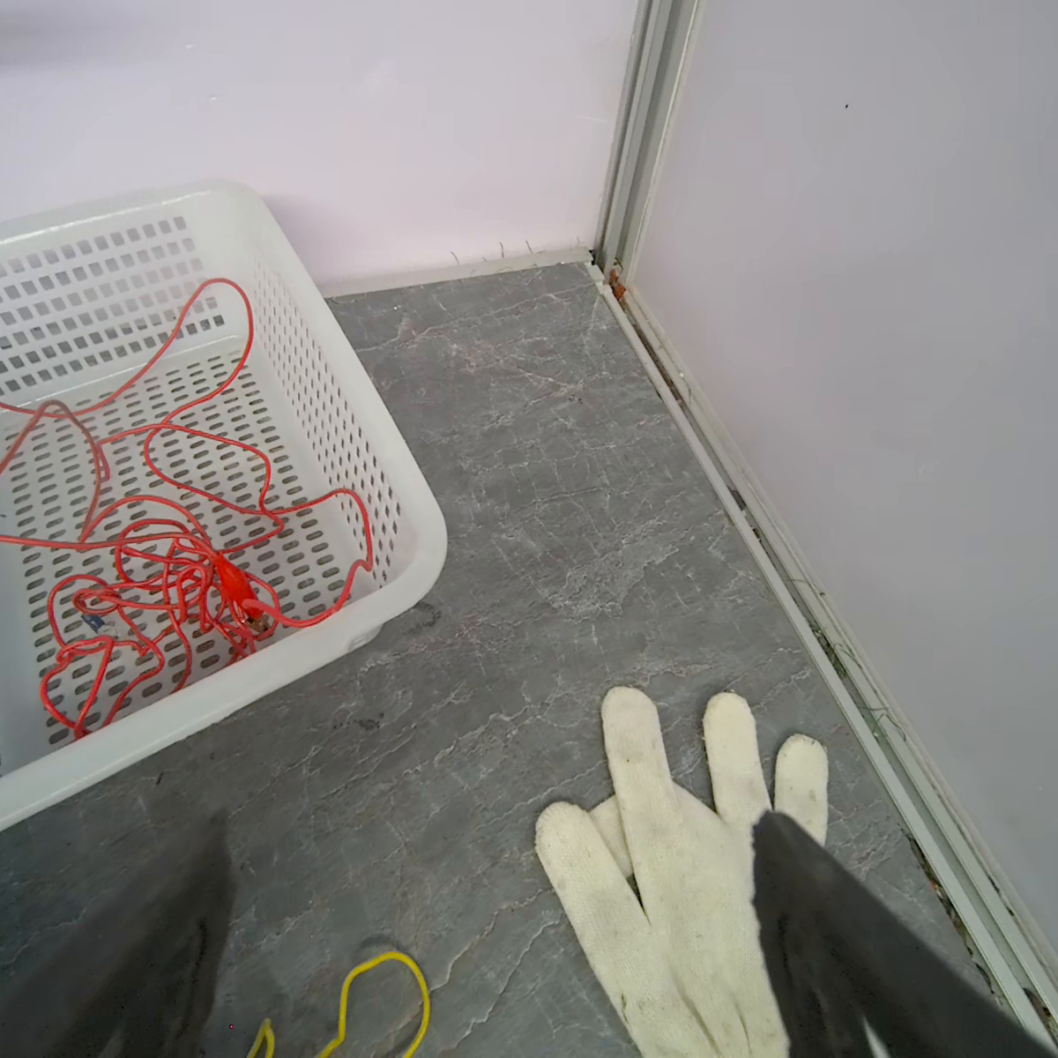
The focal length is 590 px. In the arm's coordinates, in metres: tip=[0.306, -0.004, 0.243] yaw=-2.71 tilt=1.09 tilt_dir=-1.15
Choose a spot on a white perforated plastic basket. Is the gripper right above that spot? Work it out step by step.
White perforated plastic basket: pixel (422, 549)
Spot straight below the gripper: (475, 926)
Error right in the picture ≈ -0.025 m
Error up in the picture ≈ 0.128 m
Picture right, in the arm's axes = (cos(yaw), sin(yaw)) = (cos(-2.71), sin(-2.71)) = (-0.908, -0.418)
Picture up, in the arm's axes = (-sin(yaw), cos(yaw)) = (0.418, -0.908)
Move = error right · picture right + error up · picture up = -0.025 · (-0.908, -0.418) + 0.128 · (0.418, -0.908) = (0.076, -0.106) m
Target = tip + move = (0.306, -0.004) + (0.076, -0.106) = (0.382, -0.110) m
Length of the move = √(0.076² + (-0.106)²) = 0.130 m
Lined up (within 0.02 m)? 0.130 ≥ 0.02, so no
